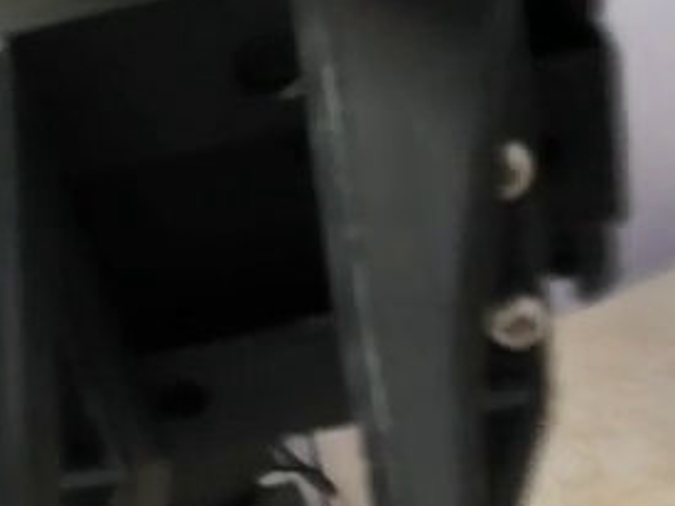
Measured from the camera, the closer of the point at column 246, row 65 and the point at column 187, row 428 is the point at column 246, row 65.
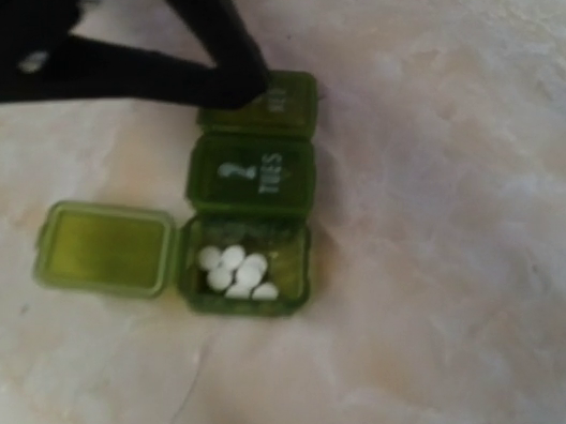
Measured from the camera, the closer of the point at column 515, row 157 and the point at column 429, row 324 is the point at column 429, row 324.
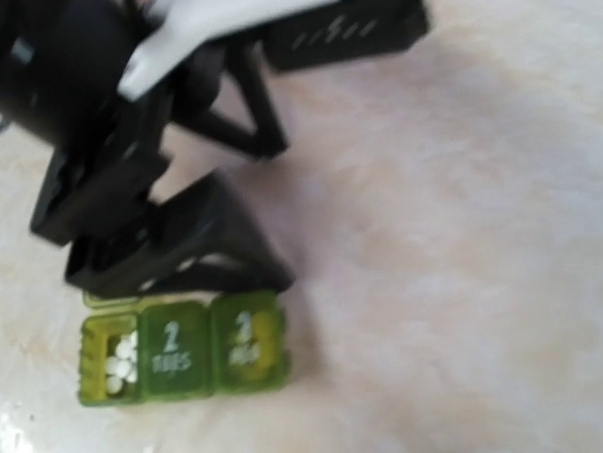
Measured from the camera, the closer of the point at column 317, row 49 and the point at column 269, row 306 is the point at column 317, row 49.
